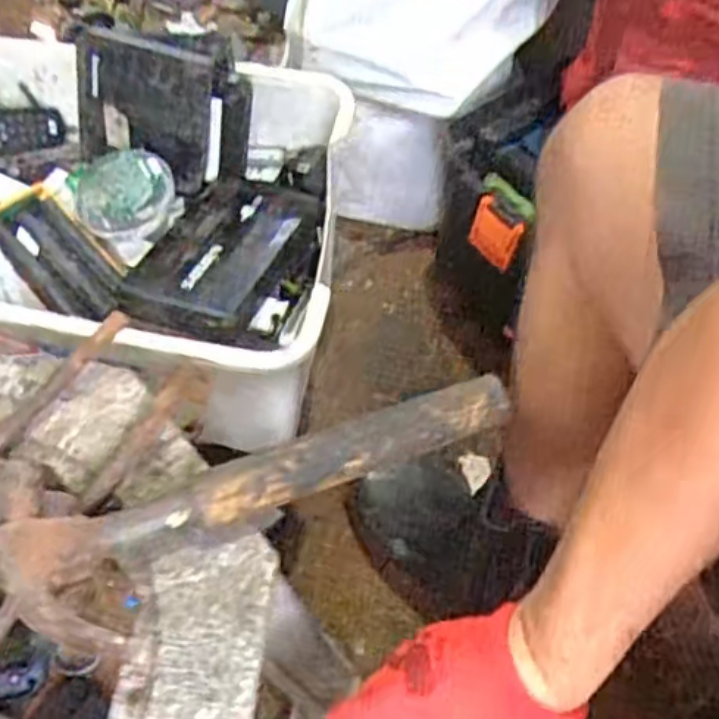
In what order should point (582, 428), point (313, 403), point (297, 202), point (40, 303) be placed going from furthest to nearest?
1. point (313, 403)
2. point (297, 202)
3. point (40, 303)
4. point (582, 428)

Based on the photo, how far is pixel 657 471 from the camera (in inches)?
15.75

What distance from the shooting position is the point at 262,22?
50.39 inches

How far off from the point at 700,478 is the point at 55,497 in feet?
1.147

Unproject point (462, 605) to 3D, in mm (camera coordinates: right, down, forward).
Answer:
(94, 225, 815)

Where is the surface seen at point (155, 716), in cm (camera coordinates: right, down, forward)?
(-10.4, 18.2, 45.0)

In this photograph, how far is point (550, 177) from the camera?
56.3 centimetres

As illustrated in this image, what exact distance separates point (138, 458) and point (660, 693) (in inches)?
19.73

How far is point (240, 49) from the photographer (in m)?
1.303

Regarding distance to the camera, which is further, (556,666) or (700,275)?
(700,275)

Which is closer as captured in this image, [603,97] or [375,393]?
[603,97]

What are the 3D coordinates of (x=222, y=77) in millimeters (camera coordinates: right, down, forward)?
(-122, -253, 759)

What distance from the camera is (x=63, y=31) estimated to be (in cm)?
115.3

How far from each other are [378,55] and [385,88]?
3.8 centimetres

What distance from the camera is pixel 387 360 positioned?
965mm

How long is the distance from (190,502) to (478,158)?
575 mm

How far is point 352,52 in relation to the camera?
86.7cm

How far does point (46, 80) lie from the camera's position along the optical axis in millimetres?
858

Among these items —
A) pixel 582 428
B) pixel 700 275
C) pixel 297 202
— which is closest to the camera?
pixel 700 275

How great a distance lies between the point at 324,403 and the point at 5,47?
0.487 m

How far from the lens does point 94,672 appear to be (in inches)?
30.50

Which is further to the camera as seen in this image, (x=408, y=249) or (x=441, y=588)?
(x=408, y=249)

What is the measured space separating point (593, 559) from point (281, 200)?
1.627ft
